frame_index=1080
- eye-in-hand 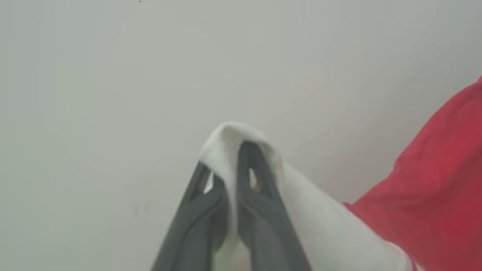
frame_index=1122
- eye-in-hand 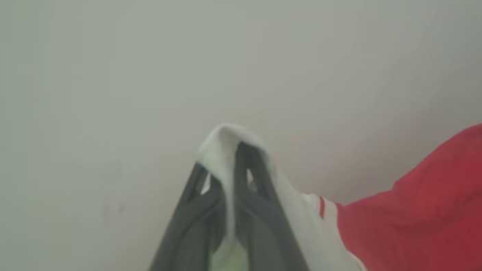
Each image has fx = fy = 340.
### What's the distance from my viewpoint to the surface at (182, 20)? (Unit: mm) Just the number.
258

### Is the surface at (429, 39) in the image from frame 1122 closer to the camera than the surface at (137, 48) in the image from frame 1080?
Yep.

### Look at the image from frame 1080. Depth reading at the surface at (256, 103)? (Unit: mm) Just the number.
438

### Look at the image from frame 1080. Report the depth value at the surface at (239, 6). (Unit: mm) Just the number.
435

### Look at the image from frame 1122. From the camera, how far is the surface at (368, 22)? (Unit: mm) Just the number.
301

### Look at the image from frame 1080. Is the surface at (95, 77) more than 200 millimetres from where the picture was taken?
Yep.

